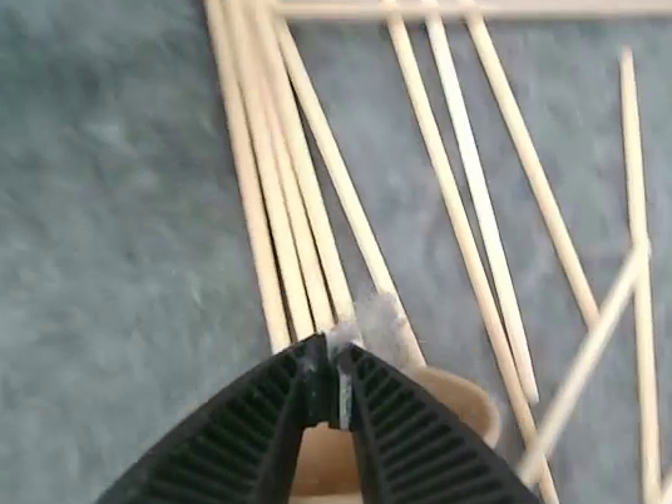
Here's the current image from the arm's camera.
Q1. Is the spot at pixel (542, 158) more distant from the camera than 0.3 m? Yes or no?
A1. No.

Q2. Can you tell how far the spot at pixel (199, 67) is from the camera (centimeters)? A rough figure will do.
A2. About 18 cm.

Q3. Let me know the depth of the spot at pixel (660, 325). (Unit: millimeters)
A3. About 217 mm.

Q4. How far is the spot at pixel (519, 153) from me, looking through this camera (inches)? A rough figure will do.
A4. About 8 in.

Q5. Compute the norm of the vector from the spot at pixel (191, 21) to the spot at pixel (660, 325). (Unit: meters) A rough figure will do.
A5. About 0.20 m.

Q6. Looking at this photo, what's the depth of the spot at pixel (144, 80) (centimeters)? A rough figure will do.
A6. About 18 cm.

